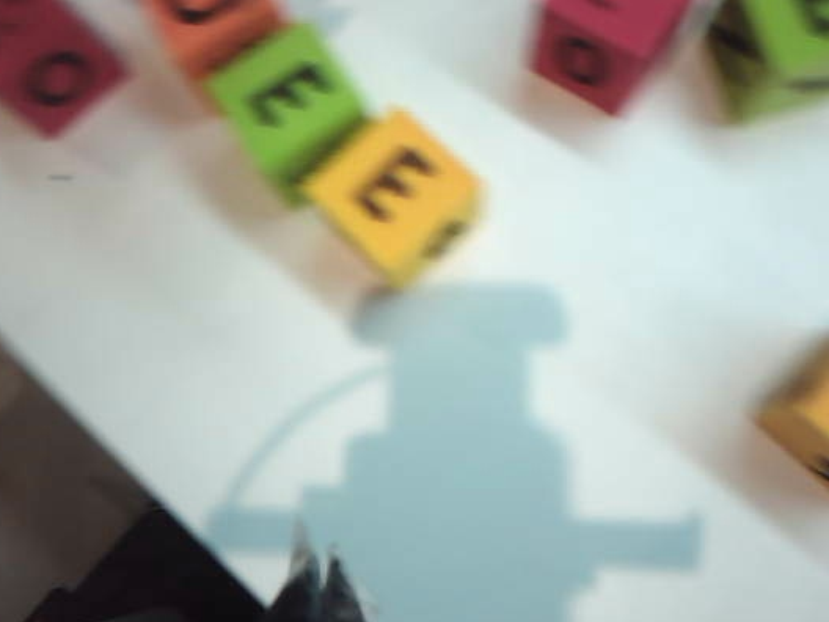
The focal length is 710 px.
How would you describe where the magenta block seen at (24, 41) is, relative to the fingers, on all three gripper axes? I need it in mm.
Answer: Left by 155 mm, up by 13 mm, forward by 259 mm
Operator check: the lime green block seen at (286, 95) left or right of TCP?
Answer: Left
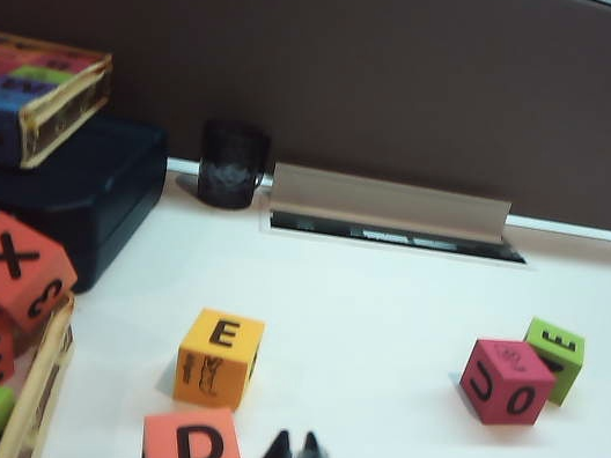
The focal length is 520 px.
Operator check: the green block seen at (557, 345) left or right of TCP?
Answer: Right
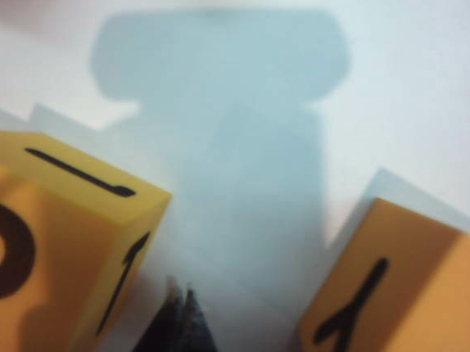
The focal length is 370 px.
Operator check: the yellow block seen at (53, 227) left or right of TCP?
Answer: Left
